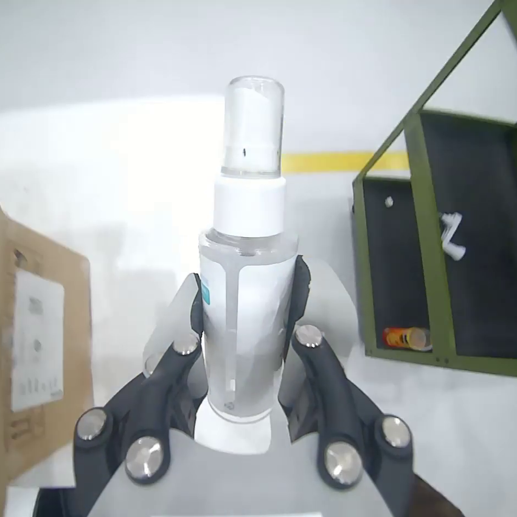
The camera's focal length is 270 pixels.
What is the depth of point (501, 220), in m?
0.644
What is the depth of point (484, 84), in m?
1.320
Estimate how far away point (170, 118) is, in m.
0.439
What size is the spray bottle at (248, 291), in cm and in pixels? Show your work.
Actual size ≈ 13.9 cm
Edges: (248, 77), (248, 421)
Size in the image = 421 − 77 = 344 px
